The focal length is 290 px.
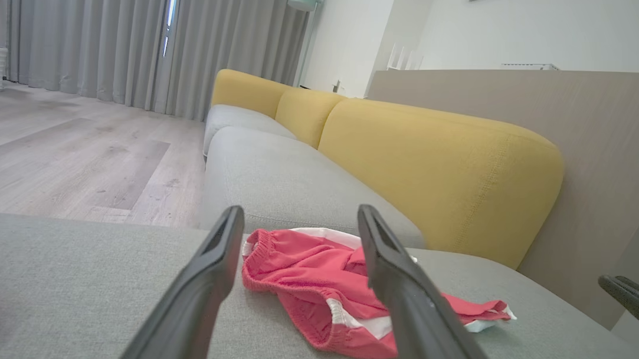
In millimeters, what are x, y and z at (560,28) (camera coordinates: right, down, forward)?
(961, -603, 1195)

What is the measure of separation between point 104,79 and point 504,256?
3743 mm

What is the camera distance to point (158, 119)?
281.2 cm

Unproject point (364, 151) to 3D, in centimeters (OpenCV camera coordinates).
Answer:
(19.1, -12.1, 127.1)

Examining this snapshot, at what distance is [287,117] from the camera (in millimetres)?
2360

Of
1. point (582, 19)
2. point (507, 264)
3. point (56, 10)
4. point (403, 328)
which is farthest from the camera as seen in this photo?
point (56, 10)

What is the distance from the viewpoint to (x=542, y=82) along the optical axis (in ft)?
3.181

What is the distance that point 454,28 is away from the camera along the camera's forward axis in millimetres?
1718

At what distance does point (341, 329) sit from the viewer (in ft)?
0.779

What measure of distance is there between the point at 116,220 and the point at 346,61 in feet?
6.445

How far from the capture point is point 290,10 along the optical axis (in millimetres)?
3376

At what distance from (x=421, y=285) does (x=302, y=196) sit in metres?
0.656

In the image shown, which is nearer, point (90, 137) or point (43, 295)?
point (43, 295)

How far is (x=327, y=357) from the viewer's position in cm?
24.4

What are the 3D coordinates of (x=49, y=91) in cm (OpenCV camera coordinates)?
(-272.9, -90.7, 268.7)

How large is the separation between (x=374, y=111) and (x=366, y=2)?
1.327 m

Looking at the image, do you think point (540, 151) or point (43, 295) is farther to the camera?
point (540, 151)

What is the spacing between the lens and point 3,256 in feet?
0.790

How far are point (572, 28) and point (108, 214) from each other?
1.898 meters

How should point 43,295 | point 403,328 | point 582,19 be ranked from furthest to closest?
point 582,19 → point 43,295 → point 403,328

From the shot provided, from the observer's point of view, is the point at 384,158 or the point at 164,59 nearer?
the point at 384,158

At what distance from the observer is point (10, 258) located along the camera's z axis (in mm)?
242

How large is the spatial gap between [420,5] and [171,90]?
2.643 meters
